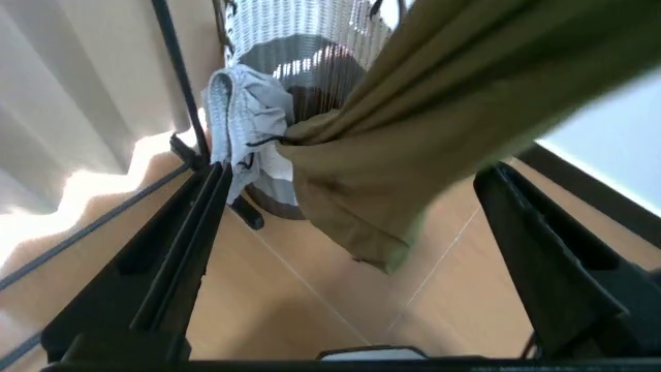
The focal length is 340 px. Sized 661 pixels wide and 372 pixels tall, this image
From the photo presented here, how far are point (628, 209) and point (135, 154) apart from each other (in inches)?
56.17

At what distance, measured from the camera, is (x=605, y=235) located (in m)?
0.997

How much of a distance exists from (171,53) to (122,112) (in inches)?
13.74

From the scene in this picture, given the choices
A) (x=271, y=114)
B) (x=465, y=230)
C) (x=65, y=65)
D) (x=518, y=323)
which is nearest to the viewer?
(x=271, y=114)

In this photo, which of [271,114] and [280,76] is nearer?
[271,114]

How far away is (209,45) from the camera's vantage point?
35.15 inches

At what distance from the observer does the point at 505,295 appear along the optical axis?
2.759ft

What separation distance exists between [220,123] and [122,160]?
0.587 meters

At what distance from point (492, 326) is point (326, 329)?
39.0 cm

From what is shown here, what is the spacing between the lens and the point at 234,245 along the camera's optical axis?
2.844 feet

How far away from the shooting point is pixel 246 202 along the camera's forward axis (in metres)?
0.917

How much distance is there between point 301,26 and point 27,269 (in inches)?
34.38

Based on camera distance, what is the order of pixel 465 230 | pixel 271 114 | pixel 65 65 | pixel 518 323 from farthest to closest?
pixel 465 230, pixel 518 323, pixel 65 65, pixel 271 114

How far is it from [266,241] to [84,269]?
0.429 metres

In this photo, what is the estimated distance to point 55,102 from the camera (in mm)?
685

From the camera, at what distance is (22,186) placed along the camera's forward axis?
74.2 centimetres

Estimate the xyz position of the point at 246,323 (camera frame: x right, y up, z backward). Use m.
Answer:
(-0.180, -0.319, -0.764)

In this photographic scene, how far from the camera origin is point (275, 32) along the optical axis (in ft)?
2.799

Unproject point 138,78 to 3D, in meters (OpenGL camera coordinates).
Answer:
(-0.449, 0.249, -0.818)

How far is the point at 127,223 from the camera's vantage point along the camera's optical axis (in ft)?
2.867

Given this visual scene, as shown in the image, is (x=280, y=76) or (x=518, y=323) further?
(x=280, y=76)

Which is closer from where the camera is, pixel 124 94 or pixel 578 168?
pixel 124 94

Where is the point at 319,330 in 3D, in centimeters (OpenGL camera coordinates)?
(-1.6, -33.4, -76.7)
